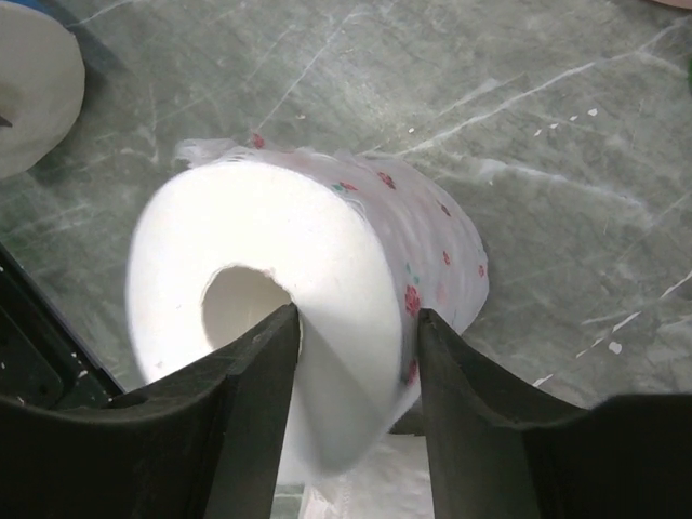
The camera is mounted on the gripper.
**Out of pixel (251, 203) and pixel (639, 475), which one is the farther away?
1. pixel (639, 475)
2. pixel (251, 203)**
2

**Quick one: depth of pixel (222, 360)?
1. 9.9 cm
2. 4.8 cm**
1

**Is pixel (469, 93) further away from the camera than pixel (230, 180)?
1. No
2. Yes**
2

